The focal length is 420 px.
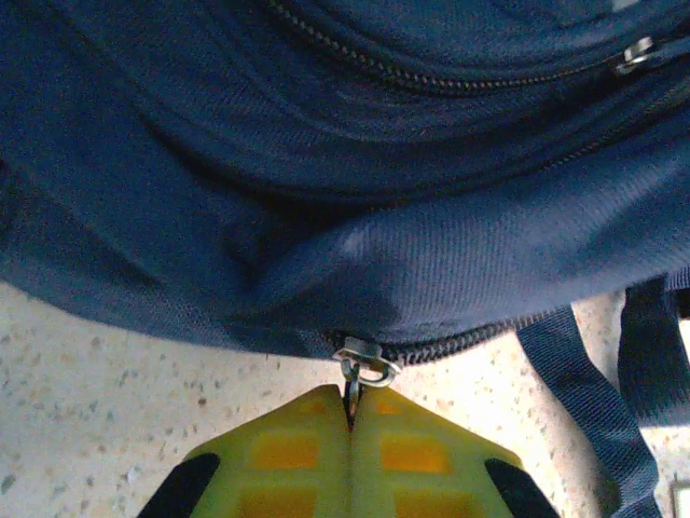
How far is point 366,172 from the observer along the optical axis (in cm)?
11.8

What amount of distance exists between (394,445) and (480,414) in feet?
0.324

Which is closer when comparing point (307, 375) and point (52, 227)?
point (52, 227)

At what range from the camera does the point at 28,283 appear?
11.9 cm

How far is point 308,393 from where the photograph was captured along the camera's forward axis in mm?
87

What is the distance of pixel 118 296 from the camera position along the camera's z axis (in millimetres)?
118

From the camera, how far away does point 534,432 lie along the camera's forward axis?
0.159 meters

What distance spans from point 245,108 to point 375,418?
85 millimetres

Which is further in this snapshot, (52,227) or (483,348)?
(483,348)

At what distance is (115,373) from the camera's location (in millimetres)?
127

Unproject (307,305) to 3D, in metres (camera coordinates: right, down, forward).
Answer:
(-0.009, 0.012, 0.104)

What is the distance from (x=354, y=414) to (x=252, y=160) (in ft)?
0.237

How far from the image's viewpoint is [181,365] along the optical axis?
13.2cm

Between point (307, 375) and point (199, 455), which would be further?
point (307, 375)

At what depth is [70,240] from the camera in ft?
0.365

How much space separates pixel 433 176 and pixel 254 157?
0.164ft

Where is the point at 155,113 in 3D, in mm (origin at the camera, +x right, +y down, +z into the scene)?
(-50, -38, 111)
